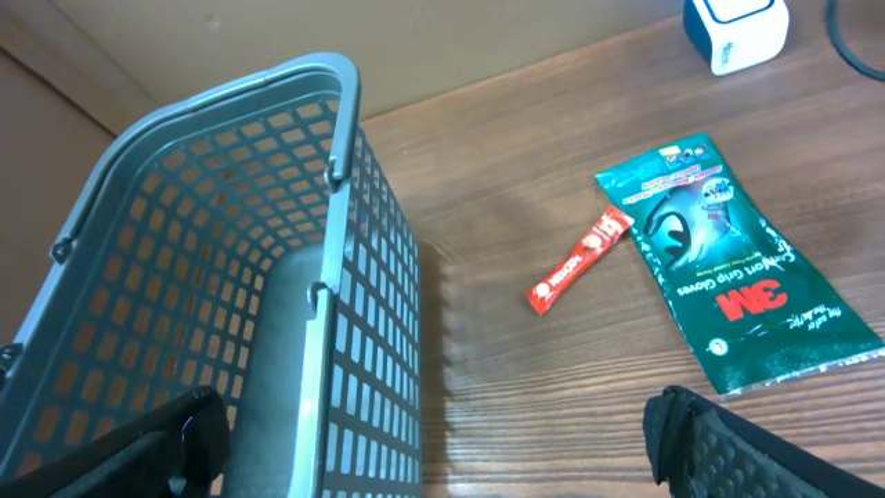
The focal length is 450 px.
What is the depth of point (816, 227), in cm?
46.1
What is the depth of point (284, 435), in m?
0.53
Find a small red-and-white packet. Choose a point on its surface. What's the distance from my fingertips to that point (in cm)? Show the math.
Where the fingertips would meet: pixel (439, 409), depth ≈ 9.5 cm
Small red-and-white packet: pixel (598, 241), depth ≈ 52.2 cm
Ahead = object depth - fingertip depth = 52.2 - 9.5 = 42.7 cm
Right of the fingertips ≈ 18.1 cm
Down from the fingertips ≈ -4.5 cm
Total distance = √(ahead² + right² + down²) = √(42.7² + 18.1² + (-4.5)²) = 46.6 cm
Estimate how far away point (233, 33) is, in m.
0.67
